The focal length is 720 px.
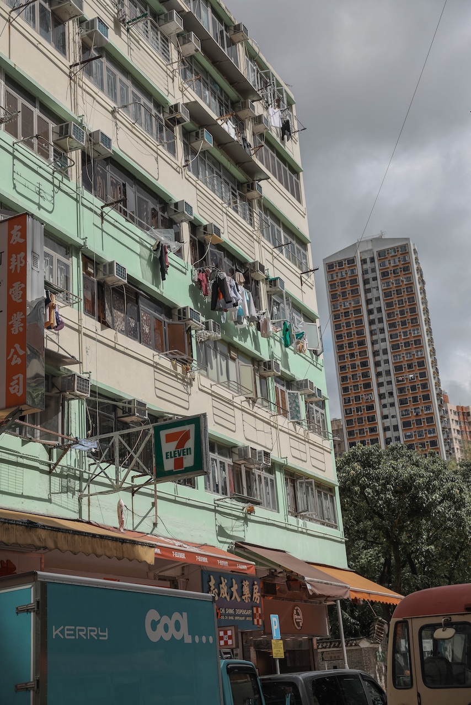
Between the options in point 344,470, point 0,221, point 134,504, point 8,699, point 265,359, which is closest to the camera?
point 8,699

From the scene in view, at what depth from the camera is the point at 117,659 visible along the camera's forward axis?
6.16m

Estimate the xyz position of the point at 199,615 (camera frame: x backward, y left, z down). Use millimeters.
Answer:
(-7461, 372, 2713)

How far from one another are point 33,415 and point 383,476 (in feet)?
67.8

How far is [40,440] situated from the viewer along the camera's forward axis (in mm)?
11953

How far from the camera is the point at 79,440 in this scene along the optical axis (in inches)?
481

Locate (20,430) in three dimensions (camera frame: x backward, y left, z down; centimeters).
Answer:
(-1212, 360, 131)

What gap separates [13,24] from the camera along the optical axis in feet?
45.8

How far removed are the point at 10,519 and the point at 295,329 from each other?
52.9 feet

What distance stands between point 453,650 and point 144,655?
443 cm

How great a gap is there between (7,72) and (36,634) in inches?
454

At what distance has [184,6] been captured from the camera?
20.4 metres

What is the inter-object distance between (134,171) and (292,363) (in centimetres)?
895

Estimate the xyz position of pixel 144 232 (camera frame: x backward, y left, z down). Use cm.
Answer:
(-1692, 212, -282)

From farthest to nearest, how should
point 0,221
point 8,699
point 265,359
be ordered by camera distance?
1. point 265,359
2. point 0,221
3. point 8,699

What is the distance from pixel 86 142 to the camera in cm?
1522

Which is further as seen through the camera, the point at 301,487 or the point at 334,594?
the point at 301,487

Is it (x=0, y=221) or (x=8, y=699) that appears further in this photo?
(x=0, y=221)

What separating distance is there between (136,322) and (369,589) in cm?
980

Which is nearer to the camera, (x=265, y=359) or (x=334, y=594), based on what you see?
(x=334, y=594)

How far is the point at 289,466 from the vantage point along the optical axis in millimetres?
21438

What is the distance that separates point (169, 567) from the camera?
1448 centimetres

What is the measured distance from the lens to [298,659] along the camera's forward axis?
20.1m
